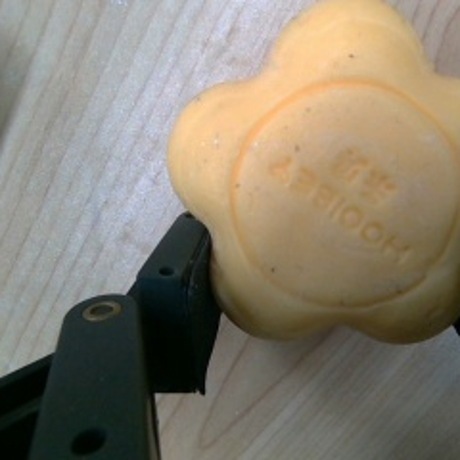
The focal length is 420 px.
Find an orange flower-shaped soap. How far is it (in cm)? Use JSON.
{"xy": [344, 173], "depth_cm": 6.2}
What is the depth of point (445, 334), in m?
0.11
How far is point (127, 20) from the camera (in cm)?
9.5
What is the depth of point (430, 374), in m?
0.11
